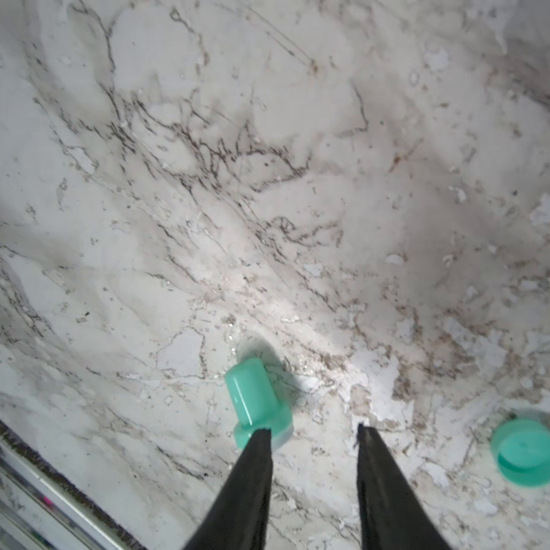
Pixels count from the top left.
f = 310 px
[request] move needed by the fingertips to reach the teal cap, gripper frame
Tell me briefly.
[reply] You'd move 3.7 inches to the right, 1.3 inches down and 0.9 inches forward.
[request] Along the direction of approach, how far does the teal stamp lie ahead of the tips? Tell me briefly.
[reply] 1.2 inches more.
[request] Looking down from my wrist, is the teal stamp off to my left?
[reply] yes
